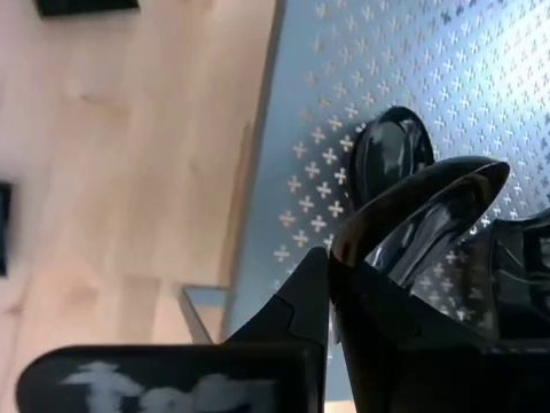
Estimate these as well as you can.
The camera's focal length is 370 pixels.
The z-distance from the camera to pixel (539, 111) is 221 millimetres.
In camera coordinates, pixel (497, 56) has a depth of 207 millimetres.
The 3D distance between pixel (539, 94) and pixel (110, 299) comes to 329 millimetres.
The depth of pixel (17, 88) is 260 millimetres.
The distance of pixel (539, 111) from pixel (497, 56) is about 48 millimetres.
